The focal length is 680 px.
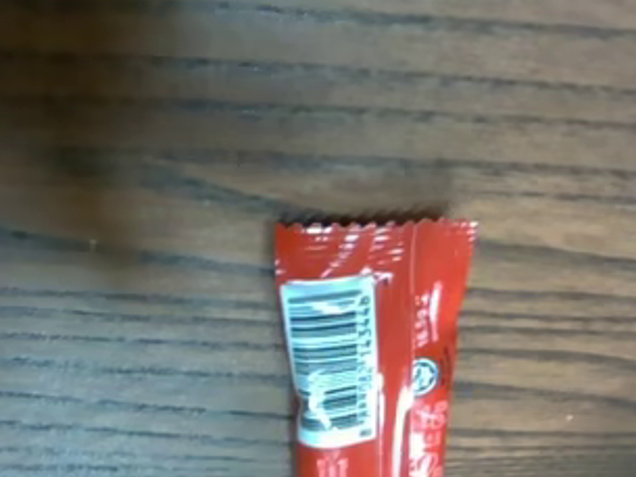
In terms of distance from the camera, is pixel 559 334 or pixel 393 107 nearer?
pixel 393 107

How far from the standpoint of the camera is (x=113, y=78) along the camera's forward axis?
0.100m

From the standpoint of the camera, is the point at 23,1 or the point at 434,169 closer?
the point at 23,1

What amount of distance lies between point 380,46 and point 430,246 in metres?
0.034

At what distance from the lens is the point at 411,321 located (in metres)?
0.118

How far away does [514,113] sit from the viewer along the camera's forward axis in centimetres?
11.9

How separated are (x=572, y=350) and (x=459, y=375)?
0.082ft

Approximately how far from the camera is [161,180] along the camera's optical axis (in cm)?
10.7

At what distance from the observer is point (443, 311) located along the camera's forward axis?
4.77 inches

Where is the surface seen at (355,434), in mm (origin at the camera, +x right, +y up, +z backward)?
(7, -36, -122)

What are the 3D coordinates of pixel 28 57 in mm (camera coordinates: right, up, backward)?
(-41, 26, -96)

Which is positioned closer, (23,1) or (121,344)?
(23,1)

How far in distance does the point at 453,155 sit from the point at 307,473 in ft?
0.212

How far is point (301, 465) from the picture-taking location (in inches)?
5.07

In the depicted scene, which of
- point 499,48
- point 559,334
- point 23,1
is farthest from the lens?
point 559,334

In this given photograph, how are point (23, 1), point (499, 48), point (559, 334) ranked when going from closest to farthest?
point (23, 1) → point (499, 48) → point (559, 334)

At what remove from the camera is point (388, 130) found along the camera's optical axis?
0.374 feet

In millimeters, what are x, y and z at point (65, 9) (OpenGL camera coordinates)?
(-35, 32, -95)

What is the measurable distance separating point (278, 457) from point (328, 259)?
45 mm

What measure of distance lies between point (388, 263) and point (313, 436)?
35mm

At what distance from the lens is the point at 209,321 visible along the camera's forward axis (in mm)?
117

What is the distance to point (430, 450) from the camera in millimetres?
131

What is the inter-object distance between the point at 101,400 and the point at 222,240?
0.121 feet
